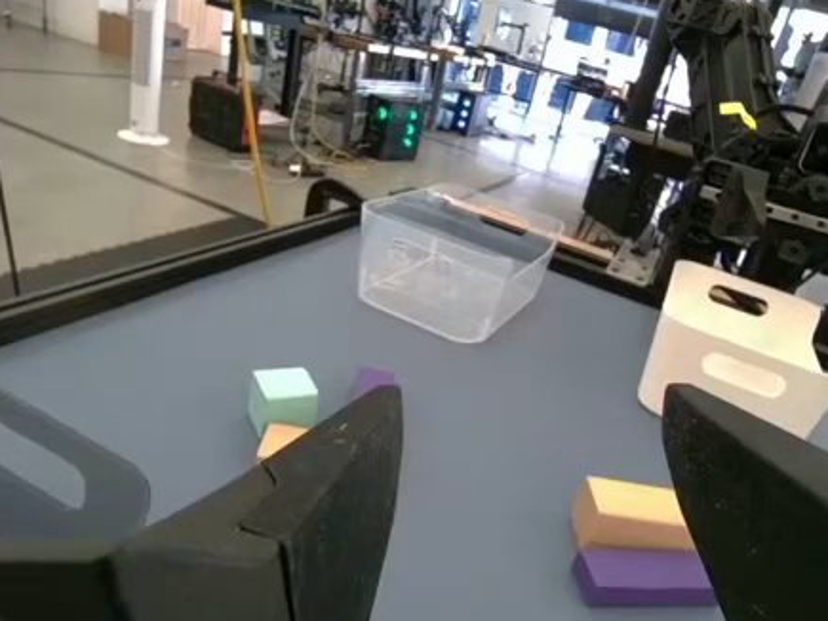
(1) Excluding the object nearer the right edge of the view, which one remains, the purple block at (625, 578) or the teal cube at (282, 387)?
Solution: The teal cube
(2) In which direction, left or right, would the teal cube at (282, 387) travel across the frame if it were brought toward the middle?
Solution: Right
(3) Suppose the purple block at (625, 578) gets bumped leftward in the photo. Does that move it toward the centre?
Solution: Yes
